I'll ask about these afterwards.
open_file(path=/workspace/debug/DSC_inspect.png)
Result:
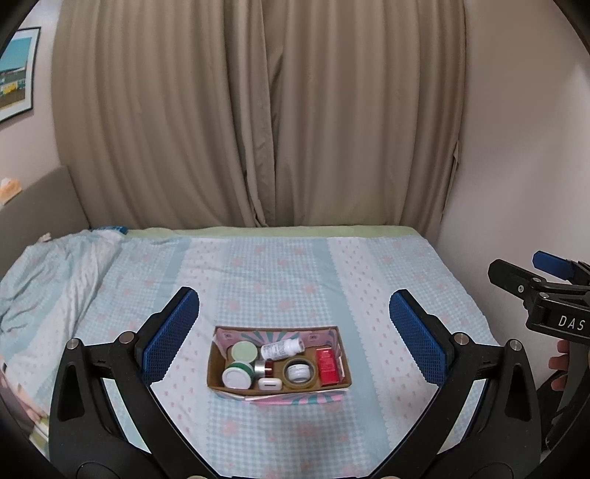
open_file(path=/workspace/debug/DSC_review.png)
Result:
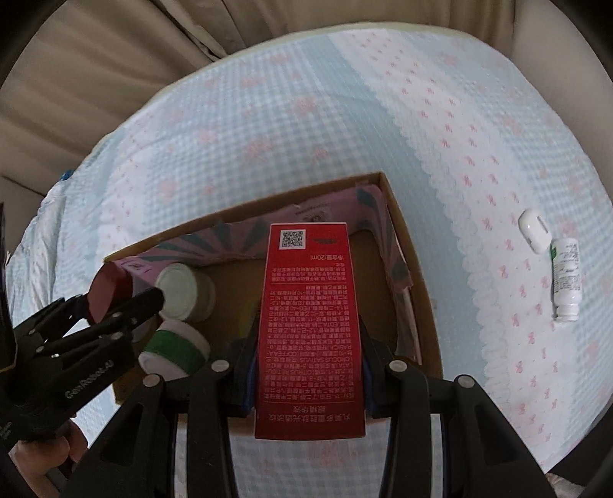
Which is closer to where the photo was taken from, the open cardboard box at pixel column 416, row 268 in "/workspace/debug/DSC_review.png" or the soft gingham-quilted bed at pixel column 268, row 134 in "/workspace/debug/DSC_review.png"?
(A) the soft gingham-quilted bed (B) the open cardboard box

(B) the open cardboard box

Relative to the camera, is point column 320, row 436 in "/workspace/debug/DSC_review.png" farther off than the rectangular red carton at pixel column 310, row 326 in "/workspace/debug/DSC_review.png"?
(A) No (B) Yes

(A) No

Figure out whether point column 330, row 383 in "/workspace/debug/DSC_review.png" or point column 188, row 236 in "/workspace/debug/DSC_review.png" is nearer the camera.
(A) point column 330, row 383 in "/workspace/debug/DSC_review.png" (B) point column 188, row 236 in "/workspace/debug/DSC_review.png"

(A) point column 330, row 383 in "/workspace/debug/DSC_review.png"

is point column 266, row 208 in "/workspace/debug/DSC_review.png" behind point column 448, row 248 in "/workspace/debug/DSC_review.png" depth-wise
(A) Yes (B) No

(B) No

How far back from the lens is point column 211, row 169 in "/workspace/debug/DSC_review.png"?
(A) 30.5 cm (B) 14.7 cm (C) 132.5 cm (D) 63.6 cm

(A) 30.5 cm

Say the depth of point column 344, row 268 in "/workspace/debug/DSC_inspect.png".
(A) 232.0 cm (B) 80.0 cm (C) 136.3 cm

(B) 80.0 cm

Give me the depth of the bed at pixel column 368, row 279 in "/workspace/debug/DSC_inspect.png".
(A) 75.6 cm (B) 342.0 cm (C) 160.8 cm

(A) 75.6 cm

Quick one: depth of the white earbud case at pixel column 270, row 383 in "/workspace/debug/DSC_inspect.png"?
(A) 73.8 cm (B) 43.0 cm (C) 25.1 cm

(B) 43.0 cm

